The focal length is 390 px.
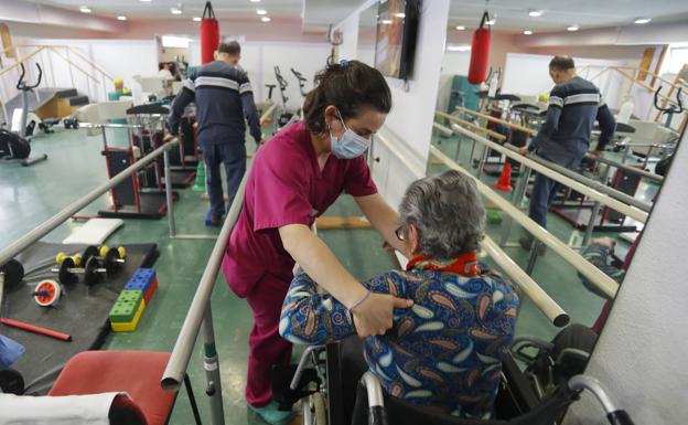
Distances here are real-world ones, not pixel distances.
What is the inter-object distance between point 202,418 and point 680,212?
185 cm

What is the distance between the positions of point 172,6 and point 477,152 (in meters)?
6.80

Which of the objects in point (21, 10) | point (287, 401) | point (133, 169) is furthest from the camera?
point (21, 10)

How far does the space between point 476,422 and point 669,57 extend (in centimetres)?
105

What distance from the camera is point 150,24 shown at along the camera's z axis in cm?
1241

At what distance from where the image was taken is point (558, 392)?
0.70 m

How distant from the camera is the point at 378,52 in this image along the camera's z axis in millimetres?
3998

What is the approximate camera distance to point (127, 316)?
86.7 inches

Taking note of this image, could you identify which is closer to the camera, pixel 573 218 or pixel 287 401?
pixel 287 401

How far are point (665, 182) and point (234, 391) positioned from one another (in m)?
1.86

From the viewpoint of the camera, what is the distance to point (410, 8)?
2.65m

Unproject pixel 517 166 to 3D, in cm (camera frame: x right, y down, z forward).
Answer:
(236, -63, 525)

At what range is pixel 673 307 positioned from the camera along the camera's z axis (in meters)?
0.65

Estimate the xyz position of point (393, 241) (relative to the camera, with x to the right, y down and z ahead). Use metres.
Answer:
(0.17, 0.10, 1.32)

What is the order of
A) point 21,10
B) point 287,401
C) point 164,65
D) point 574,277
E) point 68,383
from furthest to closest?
point 164,65, point 21,10, point 574,277, point 287,401, point 68,383

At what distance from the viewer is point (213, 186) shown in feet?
11.5

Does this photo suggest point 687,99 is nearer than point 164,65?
Yes

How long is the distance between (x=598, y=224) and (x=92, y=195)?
4.03 meters

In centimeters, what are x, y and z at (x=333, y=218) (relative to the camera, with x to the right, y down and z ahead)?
(-10, 5, 383)

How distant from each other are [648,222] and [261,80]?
10360 mm

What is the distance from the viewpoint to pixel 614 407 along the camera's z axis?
0.69 m

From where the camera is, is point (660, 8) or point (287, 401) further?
point (287, 401)

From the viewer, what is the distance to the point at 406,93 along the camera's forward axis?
10.3ft
